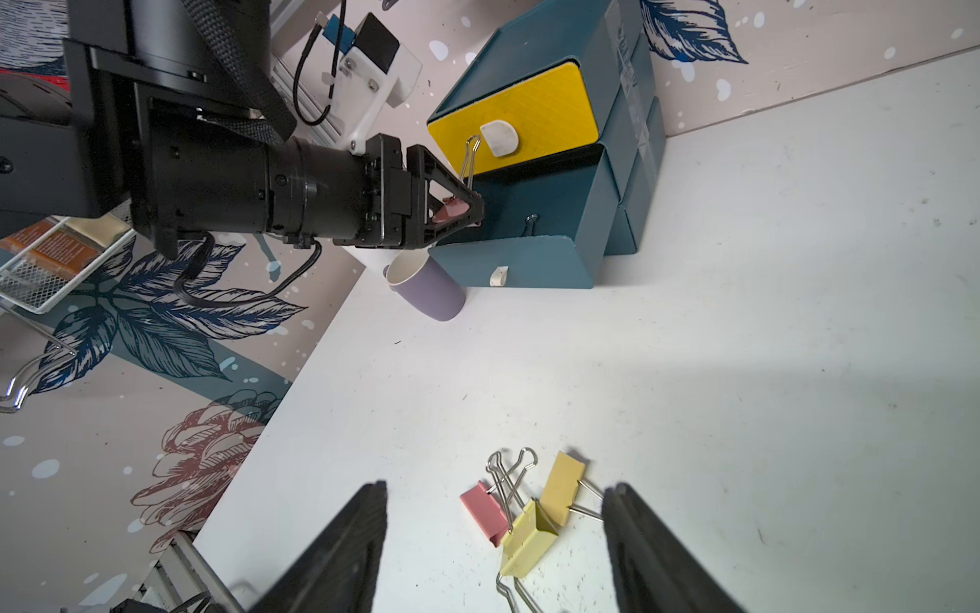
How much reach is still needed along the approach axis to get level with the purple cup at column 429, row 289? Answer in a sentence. The fingertips would draw level with the purple cup at column 429, row 289 after a forward move of 37.6 cm.
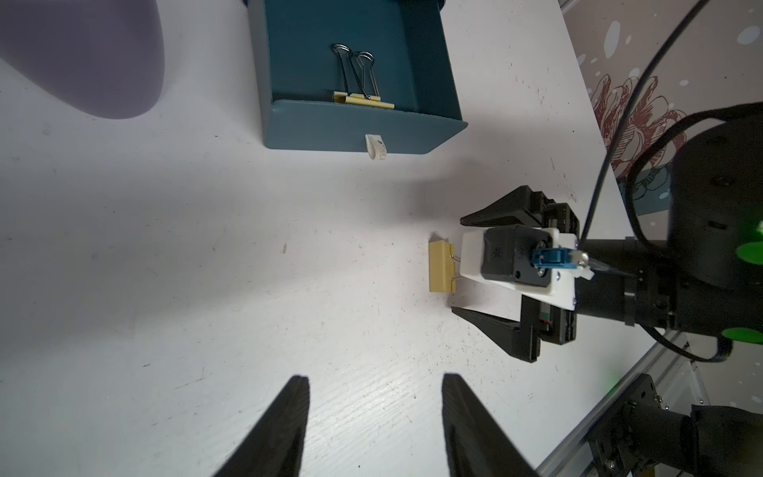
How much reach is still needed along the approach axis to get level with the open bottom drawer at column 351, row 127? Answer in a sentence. The fingertips would draw level with the open bottom drawer at column 351, row 127 after a forward move of 17.8 cm.
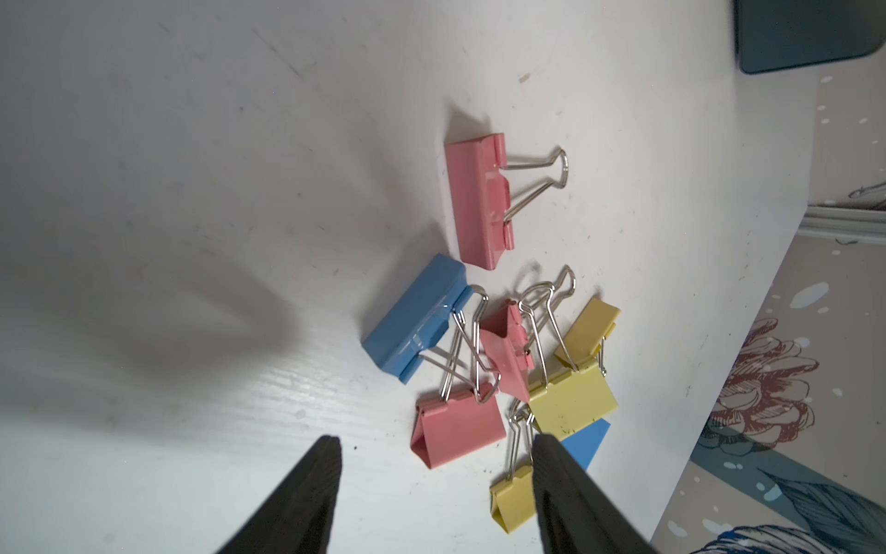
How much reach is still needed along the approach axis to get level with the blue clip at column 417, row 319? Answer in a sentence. The fingertips would draw level with the blue clip at column 417, row 319 after a forward move of 4.2 cm.
